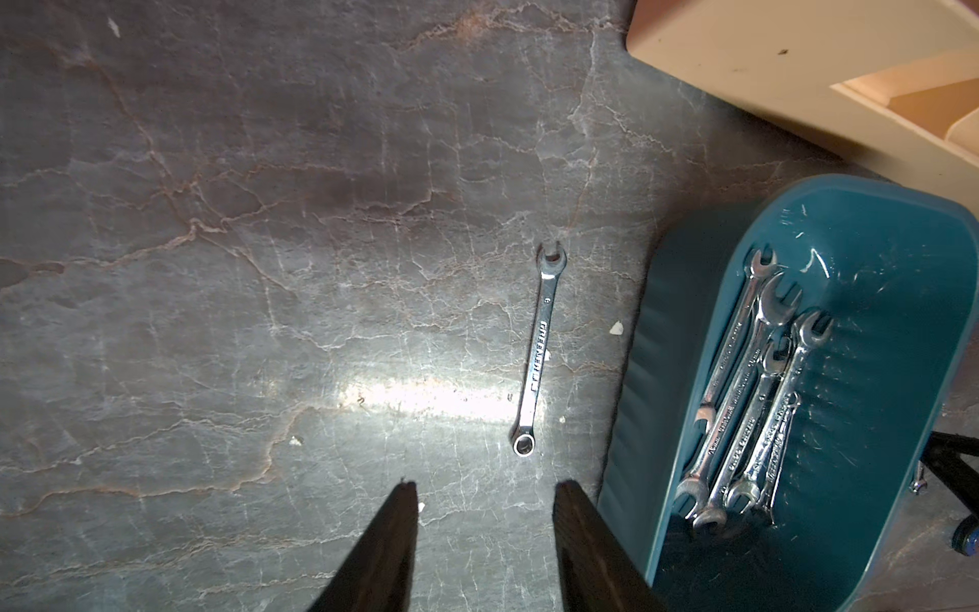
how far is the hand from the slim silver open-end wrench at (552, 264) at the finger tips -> My estimate: 4.9 inches.
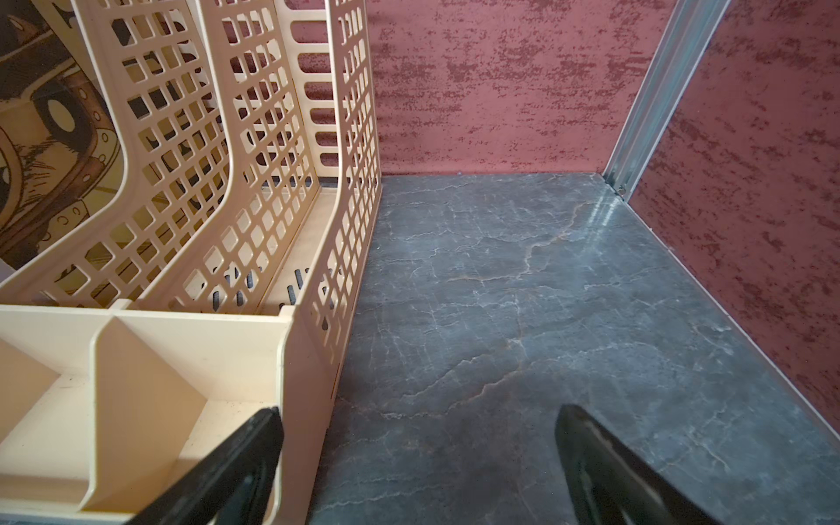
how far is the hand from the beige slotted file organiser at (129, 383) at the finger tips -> My estimate: 5.9 inches.
